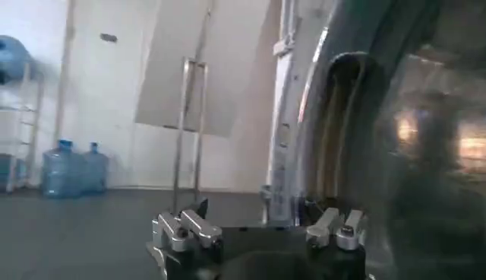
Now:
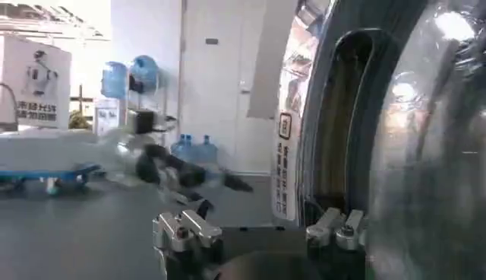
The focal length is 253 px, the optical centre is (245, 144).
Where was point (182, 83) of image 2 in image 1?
[66, 79]
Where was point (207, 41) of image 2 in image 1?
[103, 36]
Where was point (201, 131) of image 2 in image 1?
[88, 137]
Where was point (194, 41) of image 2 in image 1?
[85, 33]
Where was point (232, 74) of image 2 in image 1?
[131, 77]
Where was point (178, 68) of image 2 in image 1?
[61, 60]
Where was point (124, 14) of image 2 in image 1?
out of view
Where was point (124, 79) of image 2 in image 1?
out of view
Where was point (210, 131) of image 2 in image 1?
[100, 138]
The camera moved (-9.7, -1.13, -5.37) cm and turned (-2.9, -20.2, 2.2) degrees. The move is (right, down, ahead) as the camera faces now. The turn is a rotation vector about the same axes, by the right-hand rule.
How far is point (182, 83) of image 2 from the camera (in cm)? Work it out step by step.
Same point in image 1: (66, 79)
Lens distortion: small
Corrected for the turn = (66, 79) rotated by (2.9, 20.2, -2.2) degrees = (173, 81)
Disparity in x = 173 - 182 = -9 px, too small to triangulate
Depth ≈ 272.7 cm
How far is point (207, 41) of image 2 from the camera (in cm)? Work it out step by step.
Same point in image 1: (103, 36)
Lens distortion: small
Corrected for the turn = (103, 36) rotated by (2.9, 20.2, -2.2) degrees = (199, 38)
Disparity in x = 199 - 207 = -8 px, too small to triangulate
Depth ≈ 272.0 cm
